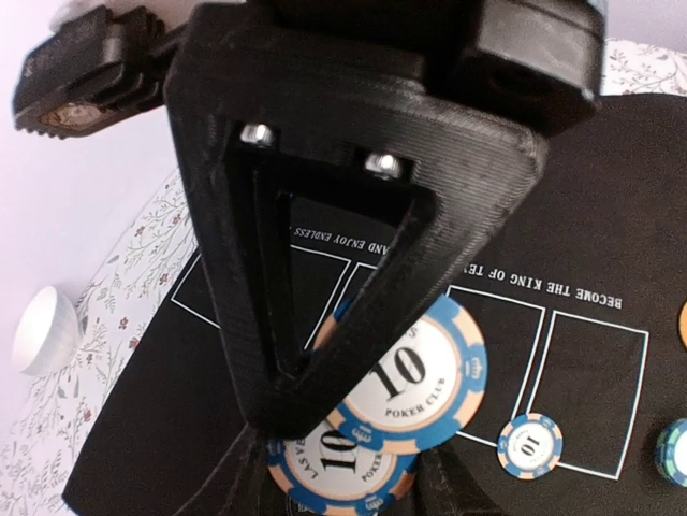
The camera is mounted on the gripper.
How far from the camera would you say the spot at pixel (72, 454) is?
29 cm
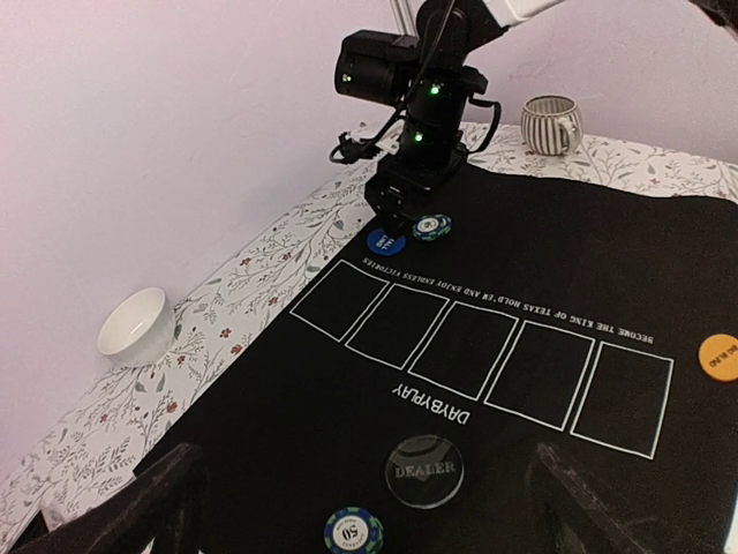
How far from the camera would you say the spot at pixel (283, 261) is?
56 cm
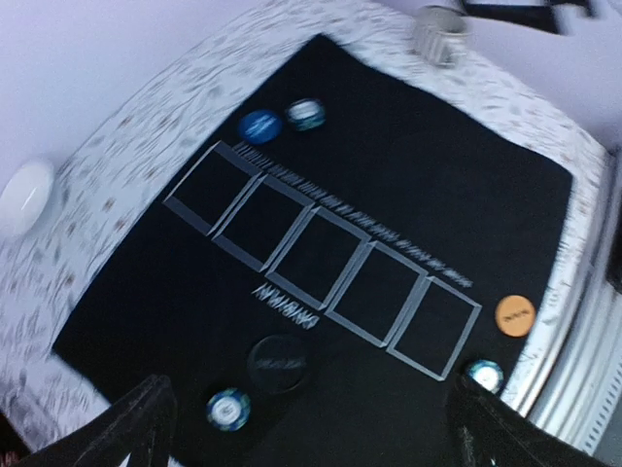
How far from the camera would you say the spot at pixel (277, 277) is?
36 cm
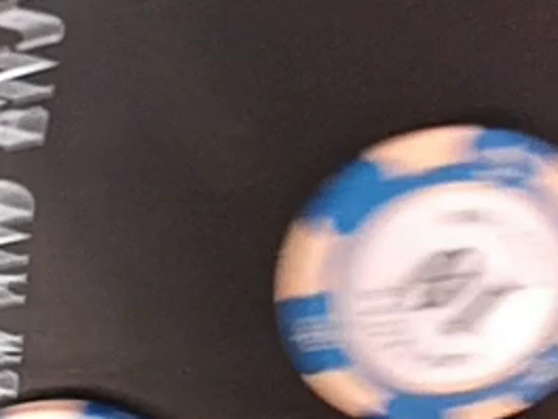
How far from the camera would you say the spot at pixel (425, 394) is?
9 cm
